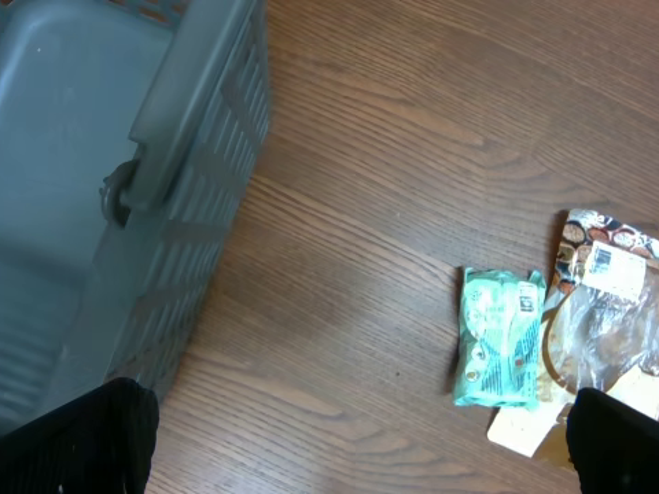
[INFO] left or right from the gripper to the grey slatted basket at (54, 206): left
[INFO] the grey slatted basket at (54, 206) offset from fingertips along pointing direction: 292 millimetres
